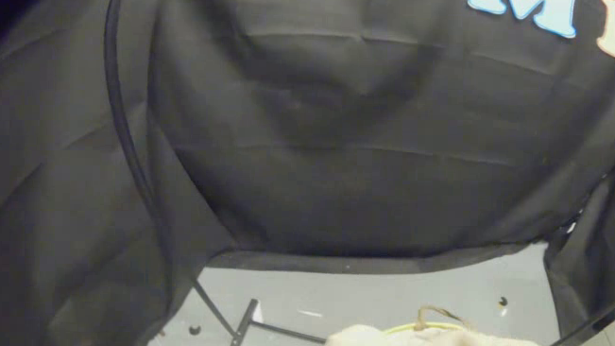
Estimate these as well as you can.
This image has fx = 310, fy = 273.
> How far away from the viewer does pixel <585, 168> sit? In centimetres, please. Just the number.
81.4
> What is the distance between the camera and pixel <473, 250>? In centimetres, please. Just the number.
113.6
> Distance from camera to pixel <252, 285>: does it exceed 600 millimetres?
Yep.
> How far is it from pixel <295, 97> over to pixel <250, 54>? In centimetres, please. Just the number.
19.1
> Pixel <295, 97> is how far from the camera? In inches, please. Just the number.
32.2
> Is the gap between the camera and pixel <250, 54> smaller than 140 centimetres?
Yep.
